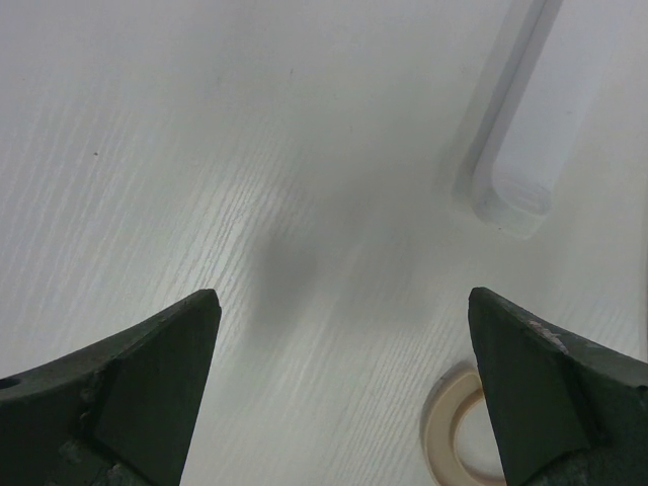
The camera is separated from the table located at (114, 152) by 0.19 m.
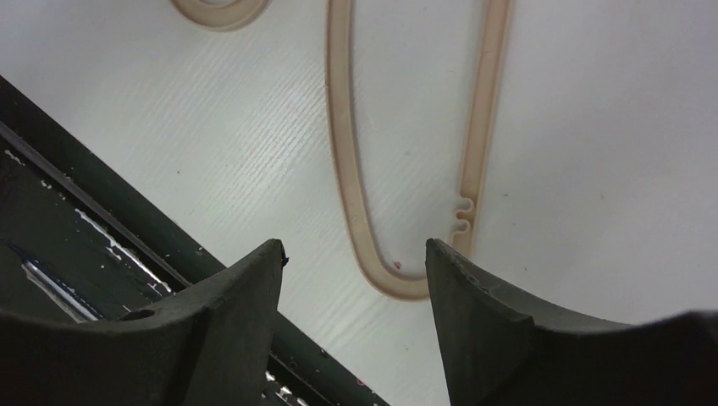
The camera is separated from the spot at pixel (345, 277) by 0.26 m.
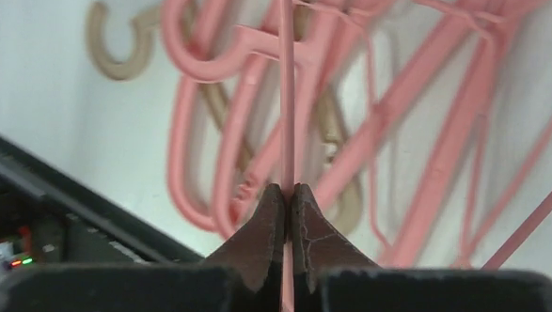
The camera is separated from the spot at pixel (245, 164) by 0.32 m.
